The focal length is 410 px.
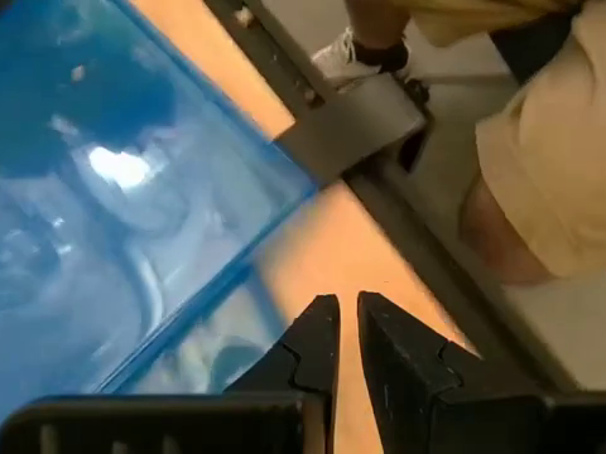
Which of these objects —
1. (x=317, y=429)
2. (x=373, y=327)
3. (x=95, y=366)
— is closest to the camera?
(x=317, y=429)

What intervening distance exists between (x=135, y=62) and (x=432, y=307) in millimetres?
151

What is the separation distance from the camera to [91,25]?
0.169 metres

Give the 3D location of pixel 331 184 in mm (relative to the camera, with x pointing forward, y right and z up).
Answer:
(157, 11, 16)

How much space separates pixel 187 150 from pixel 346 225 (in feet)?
0.224

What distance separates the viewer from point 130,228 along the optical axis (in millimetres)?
155

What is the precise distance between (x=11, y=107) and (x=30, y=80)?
14 millimetres

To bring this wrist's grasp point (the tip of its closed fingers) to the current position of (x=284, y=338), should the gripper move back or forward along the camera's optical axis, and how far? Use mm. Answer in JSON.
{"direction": "back", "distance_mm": 32}

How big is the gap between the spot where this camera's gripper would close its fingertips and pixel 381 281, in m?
0.046

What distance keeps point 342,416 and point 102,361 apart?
8.8cm

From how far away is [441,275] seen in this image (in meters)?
0.147

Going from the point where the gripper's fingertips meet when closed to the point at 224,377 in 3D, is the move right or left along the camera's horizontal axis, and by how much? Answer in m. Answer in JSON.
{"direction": "left", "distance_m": 0.039}

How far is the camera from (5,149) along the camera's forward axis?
16.7cm

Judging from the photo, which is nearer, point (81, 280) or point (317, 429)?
point (317, 429)

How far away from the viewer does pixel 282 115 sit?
164mm

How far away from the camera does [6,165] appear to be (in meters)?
0.165

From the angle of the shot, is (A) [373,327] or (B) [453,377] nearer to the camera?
(B) [453,377]

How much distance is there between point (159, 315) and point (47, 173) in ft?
0.247

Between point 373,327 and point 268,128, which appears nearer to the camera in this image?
point 373,327

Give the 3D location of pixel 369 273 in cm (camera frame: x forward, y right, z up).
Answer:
(15.2, 2.5, -1.7)

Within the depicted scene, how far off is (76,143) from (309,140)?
0.094 m

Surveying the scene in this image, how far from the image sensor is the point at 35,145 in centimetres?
16.6

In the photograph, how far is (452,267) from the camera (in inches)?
5.77

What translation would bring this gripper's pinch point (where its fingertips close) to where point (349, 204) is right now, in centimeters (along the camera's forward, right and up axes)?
(4.7, 0.7, 2.9)

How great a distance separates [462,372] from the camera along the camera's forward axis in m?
0.063

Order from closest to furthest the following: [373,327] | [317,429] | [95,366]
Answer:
[317,429]
[373,327]
[95,366]

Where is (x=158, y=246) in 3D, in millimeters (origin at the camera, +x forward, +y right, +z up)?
(153, -54, -7)
